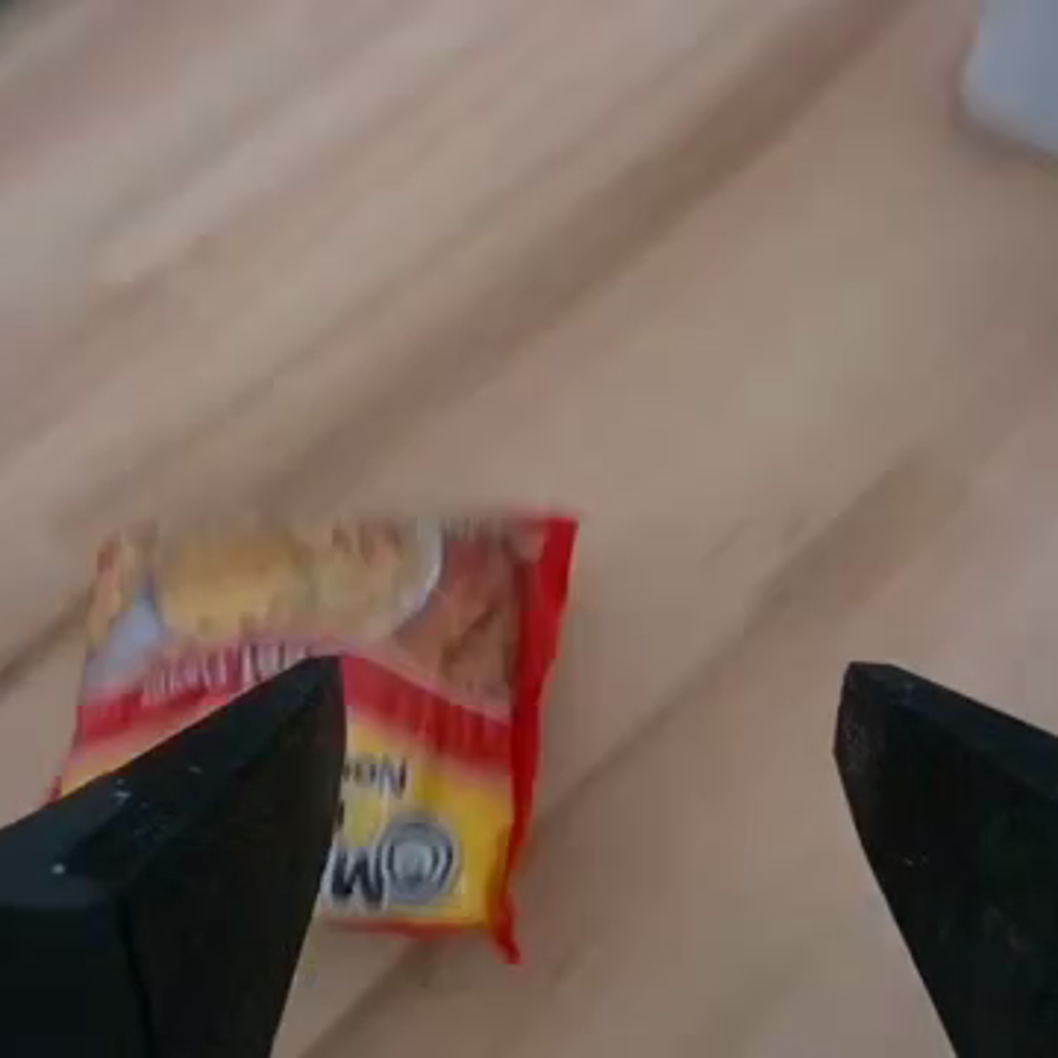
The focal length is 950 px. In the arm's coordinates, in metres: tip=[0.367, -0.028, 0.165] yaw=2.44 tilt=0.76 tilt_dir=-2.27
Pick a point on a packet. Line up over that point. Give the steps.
Packet: at (427, 598)
Where the gripper would land: (550, 849)
Offset right in the image ≈ -0.034 m
Offset up in the image ≈ 0.062 m
Image right, in the arm's axes = (cos(yaw), sin(yaw)) = (cos(2.44), sin(2.44)) = (-0.764, 0.645)
Image up, in the arm's axes = (-sin(yaw), cos(yaw)) = (-0.645, -0.764)
Move = offset right · image right + offset up · image up = -0.034 · (-0.764, 0.645) + 0.062 · (-0.645, -0.764) = (-0.014, -0.069) m
Target = tip + move = (0.367, -0.028) + (-0.014, -0.069) = (0.353, -0.097) m
Distance to move = √((-0.014)² + (-0.069)²) = 0.070 m
Lined up to begin with (within 0.02 m)? 0.070 ≥ 0.02, so no
